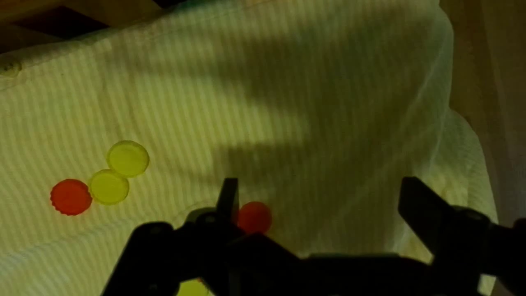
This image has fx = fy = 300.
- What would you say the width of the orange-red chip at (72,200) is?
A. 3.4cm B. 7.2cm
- A
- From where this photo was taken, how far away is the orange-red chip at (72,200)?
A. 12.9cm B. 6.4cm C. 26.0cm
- C
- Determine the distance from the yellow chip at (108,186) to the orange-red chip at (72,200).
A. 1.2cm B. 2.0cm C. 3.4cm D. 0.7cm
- C
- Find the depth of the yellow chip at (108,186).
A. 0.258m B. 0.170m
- A
